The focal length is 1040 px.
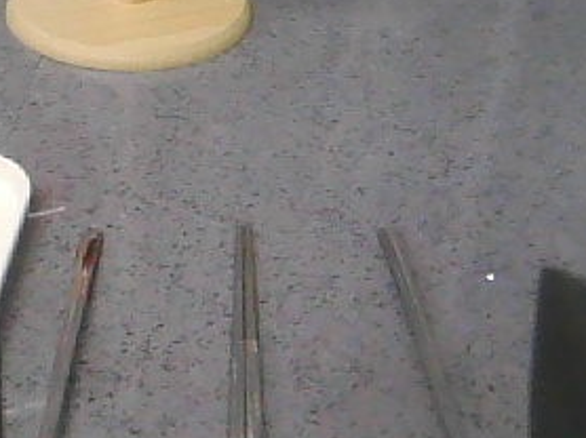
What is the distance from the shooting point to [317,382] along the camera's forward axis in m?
0.401

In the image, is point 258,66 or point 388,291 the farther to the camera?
point 258,66

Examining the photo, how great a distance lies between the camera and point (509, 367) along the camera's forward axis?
416mm

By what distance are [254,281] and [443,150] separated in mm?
145

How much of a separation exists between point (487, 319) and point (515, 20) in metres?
0.283

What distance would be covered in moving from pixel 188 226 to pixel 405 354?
4.49 inches

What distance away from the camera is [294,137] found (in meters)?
0.530

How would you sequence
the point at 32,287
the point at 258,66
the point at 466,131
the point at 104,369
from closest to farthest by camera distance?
1. the point at 104,369
2. the point at 32,287
3. the point at 466,131
4. the point at 258,66

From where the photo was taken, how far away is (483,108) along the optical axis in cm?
56.8

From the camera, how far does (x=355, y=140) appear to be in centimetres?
53.3

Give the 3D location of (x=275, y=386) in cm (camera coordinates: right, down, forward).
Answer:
(-0.7, 6.2, 39.8)

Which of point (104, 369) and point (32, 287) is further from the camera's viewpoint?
point (32, 287)

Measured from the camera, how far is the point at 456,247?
471mm

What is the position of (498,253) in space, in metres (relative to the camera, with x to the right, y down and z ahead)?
(0.091, 0.015, 0.471)

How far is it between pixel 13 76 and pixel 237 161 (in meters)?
0.140

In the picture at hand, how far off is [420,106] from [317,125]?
0.063 metres

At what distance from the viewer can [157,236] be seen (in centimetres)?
45.9

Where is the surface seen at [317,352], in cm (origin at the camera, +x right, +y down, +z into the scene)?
(0.9, 5.1, 41.3)

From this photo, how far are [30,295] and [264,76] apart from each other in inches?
8.21

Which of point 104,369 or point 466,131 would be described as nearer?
point 104,369

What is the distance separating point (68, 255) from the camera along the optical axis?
17.47 inches

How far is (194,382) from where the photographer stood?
395 mm

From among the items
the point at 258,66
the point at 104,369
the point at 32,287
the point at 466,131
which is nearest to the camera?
the point at 104,369
